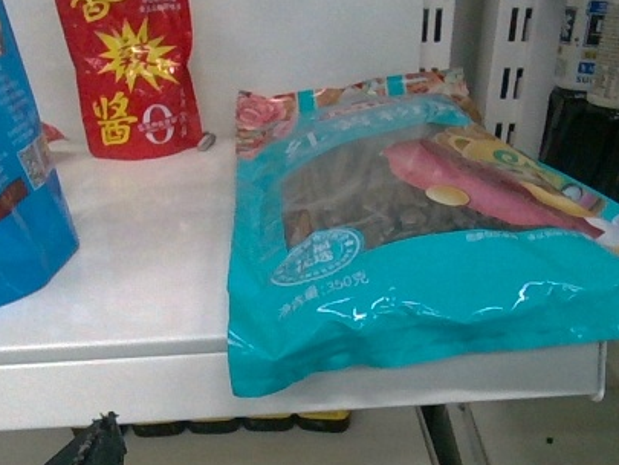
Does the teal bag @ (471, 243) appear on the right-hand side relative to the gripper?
yes
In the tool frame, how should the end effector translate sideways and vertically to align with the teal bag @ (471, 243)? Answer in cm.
right 5.6cm, down 3.6cm
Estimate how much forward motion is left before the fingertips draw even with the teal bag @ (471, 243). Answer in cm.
15.4cm
